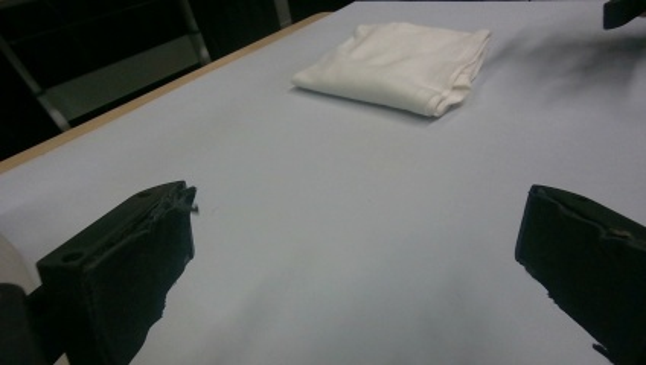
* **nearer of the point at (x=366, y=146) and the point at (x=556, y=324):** the point at (x=556, y=324)
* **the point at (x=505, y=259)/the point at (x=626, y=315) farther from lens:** the point at (x=505, y=259)
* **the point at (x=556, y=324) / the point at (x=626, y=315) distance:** 105 millimeters
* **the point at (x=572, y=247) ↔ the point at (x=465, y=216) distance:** 134 millimeters
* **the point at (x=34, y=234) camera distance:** 252 millimeters
